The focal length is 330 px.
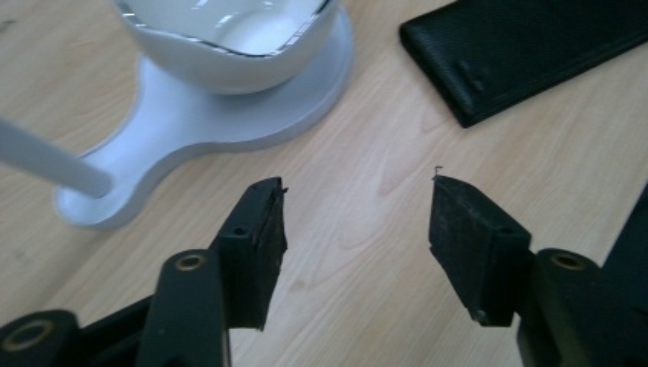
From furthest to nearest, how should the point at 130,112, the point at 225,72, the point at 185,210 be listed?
the point at 130,112 → the point at 185,210 → the point at 225,72

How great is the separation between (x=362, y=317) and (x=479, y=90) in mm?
167

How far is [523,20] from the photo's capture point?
242 millimetres

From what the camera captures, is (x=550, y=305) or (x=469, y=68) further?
(x=469, y=68)

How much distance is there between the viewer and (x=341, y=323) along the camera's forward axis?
0.633ft

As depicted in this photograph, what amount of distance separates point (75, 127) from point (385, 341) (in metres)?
0.28

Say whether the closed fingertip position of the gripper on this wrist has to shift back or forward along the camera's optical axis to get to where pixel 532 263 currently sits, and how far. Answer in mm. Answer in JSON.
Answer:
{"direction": "back", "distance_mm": 45}

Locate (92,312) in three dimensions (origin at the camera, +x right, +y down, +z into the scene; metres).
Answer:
(-0.146, 0.081, 0.207)

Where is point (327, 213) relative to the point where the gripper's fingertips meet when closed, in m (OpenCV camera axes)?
(-0.007, 0.012, 0.104)

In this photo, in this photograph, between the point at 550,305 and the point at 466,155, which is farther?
the point at 466,155

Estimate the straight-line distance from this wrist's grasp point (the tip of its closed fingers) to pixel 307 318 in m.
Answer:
0.11

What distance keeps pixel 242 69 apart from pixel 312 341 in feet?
0.52

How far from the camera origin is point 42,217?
0.765 ft

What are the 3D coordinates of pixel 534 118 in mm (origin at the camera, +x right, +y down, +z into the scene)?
(146, -45, 228)

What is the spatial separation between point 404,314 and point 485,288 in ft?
0.42

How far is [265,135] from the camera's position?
0.23 meters

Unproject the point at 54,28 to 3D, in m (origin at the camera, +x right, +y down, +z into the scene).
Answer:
(-0.245, -0.141, 0.298)

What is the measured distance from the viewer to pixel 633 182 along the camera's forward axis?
0.21 meters

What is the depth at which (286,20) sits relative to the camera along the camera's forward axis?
0.26 metres

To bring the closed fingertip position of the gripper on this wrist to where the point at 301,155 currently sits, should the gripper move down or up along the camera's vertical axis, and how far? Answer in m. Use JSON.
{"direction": "up", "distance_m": 0.028}

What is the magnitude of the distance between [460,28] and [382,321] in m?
0.21

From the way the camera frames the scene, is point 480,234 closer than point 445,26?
Yes

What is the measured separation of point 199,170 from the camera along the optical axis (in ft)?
0.78

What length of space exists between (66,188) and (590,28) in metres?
0.38

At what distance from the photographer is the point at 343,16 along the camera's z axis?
0.26 m

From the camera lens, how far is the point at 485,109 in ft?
0.73

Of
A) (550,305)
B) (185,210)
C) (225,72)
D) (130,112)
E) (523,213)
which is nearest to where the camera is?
(550,305)
